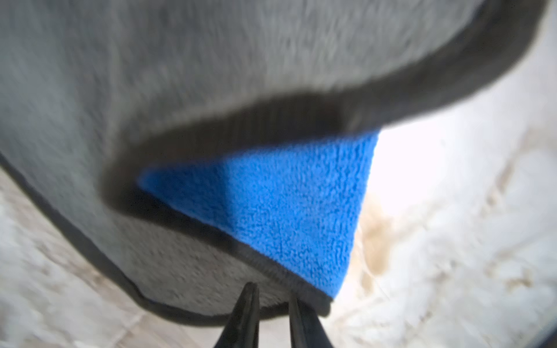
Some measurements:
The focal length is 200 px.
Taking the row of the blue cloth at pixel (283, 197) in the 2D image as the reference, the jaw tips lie below it.
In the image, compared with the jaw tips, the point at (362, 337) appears lower.
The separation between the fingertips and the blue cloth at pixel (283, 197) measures 0.05 m.
